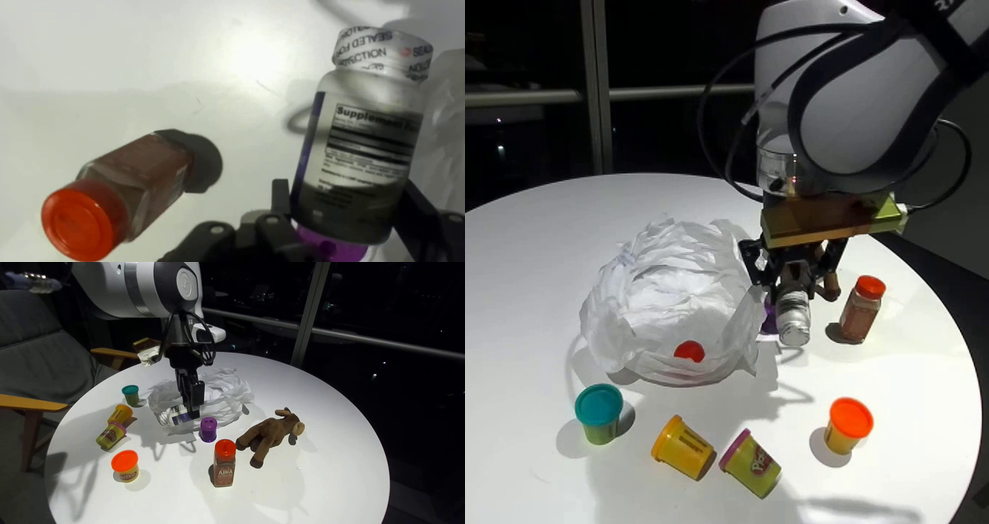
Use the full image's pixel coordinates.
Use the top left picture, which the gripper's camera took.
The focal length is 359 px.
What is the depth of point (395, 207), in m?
0.149
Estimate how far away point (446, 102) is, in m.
0.205
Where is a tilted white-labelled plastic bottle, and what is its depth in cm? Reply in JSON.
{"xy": [362, 139], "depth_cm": 13.6}
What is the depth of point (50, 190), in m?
0.324
